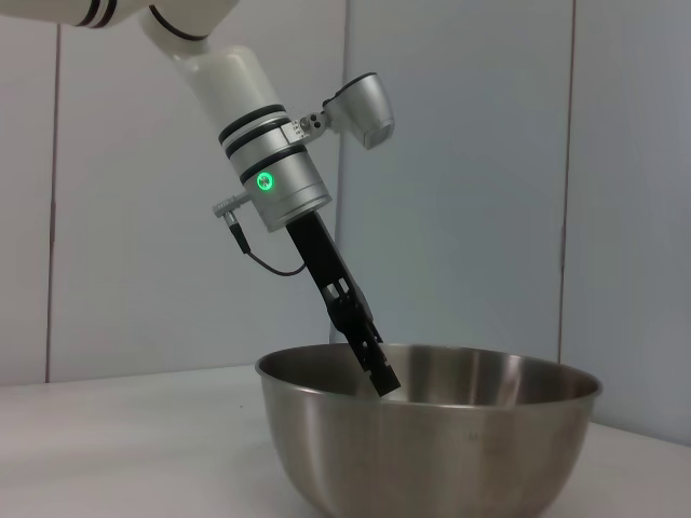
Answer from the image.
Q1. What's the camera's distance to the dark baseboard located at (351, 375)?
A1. Not in view

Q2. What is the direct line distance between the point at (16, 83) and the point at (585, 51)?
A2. About 609 mm

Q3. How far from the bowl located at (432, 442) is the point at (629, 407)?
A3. About 414 mm

